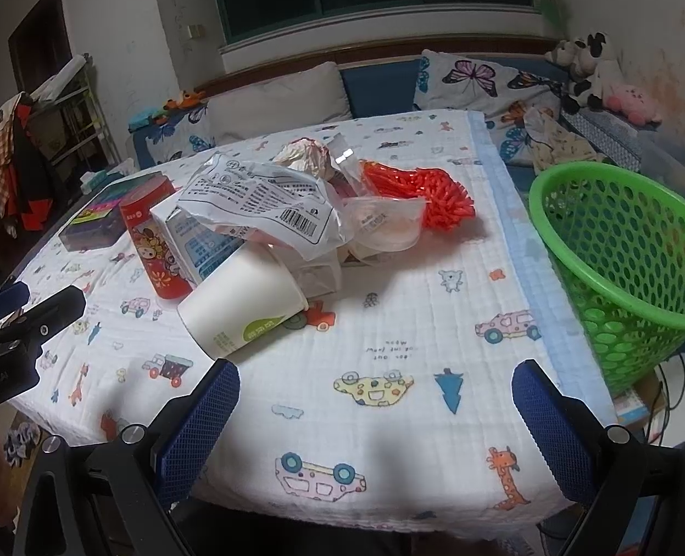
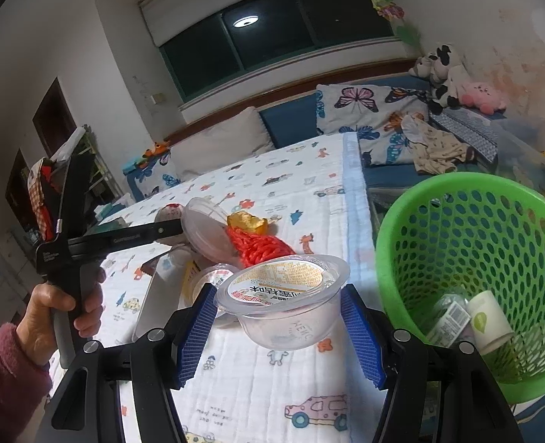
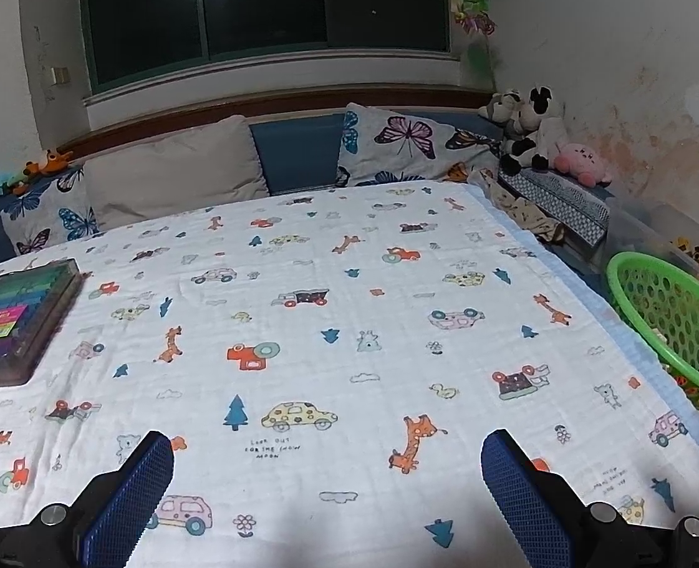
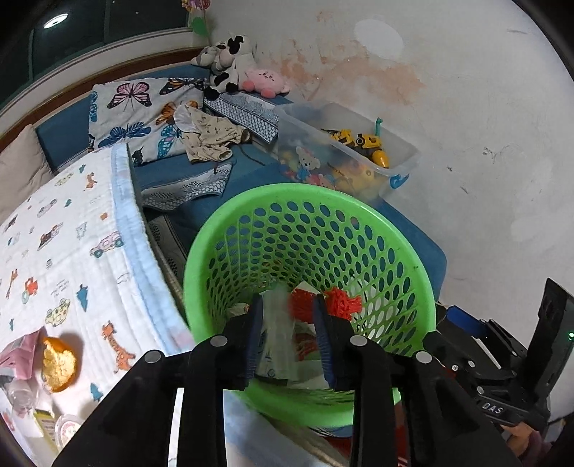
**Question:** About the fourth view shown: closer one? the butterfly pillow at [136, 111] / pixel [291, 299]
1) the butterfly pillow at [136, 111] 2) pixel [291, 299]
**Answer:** 2

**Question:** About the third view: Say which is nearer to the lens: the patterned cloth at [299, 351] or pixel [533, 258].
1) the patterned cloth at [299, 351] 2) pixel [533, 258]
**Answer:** 1

